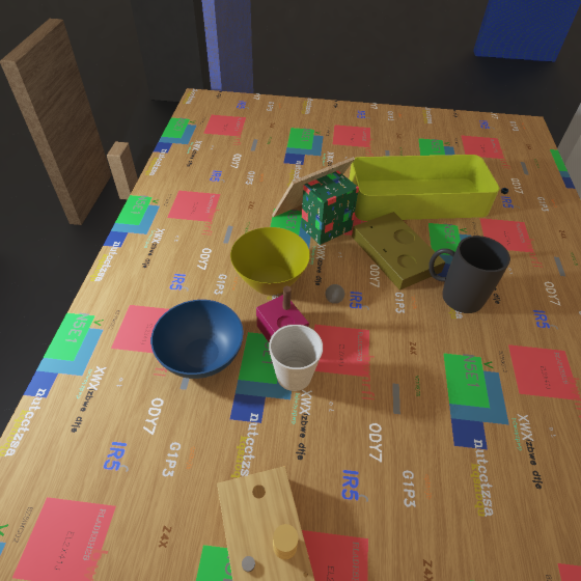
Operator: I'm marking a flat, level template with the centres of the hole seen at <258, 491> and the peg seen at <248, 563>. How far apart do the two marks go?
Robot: 9.3 centimeters.
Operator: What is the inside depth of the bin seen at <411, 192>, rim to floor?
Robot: 7.3 centimeters.
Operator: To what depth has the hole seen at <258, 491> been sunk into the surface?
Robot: 1.0 centimeters.
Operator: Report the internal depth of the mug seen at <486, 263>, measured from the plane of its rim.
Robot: 12.7 centimeters.
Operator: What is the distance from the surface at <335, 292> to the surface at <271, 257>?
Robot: 17.5 centimeters.
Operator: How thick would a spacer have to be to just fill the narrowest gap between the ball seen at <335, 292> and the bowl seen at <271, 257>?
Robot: 6.0 centimeters.
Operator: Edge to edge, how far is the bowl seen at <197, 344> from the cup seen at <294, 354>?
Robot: 5.7 centimeters.
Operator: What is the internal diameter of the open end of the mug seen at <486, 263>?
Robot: 8.9 centimeters.
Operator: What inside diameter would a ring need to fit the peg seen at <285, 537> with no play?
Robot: 3.2 centimeters.
